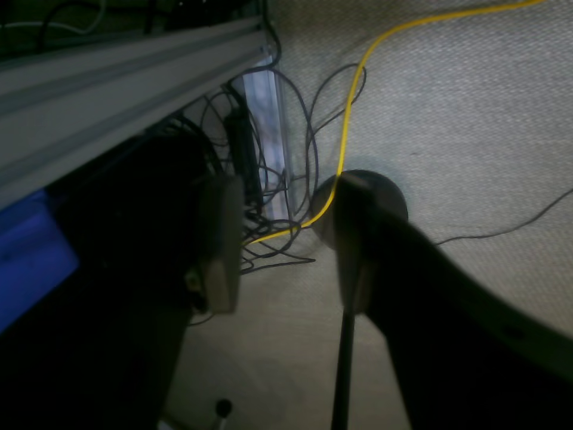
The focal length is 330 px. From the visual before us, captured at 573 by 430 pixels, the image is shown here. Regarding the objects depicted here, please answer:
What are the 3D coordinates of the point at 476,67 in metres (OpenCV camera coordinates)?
(0.309, -0.239, 0.529)

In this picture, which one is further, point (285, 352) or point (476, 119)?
point (285, 352)

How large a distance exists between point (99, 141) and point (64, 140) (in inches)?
0.96

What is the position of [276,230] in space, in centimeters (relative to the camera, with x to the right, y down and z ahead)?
(-2.3, 3.6, 76.0)

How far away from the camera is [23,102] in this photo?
6.88 inches

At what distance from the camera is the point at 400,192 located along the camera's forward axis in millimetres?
682

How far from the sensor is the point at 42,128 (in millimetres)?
184

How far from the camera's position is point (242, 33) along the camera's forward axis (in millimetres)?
437

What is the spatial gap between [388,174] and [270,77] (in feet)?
0.981

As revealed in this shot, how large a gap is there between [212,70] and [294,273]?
624 mm

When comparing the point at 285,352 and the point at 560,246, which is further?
the point at 285,352

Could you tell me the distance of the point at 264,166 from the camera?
0.678m

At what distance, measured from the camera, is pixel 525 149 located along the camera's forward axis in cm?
58.2

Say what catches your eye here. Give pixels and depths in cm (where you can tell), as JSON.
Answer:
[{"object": "metal frame rail", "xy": [83, 89], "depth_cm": 20.9}, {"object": "yellow cable", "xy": [348, 113]}]

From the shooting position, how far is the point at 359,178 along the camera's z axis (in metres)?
0.678

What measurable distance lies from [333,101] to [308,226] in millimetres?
300

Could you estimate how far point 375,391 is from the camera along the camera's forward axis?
1.093 meters

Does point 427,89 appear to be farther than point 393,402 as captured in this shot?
No
